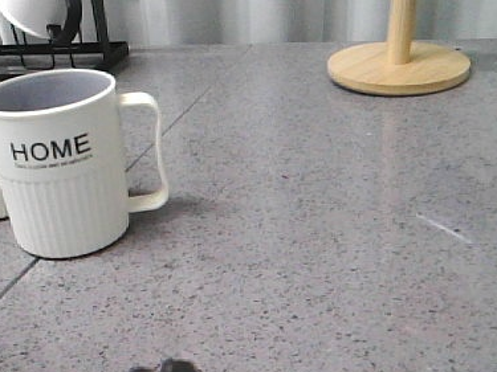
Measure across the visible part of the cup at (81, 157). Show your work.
True size ≈ 11.6 cm
Endpoints: (55, 69), (108, 246)
Size in pixels = sqrt((108 - 55)^2 + (246 - 69)^2) = 185 px
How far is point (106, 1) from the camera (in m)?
0.85
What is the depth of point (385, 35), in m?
0.75
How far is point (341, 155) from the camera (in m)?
0.49
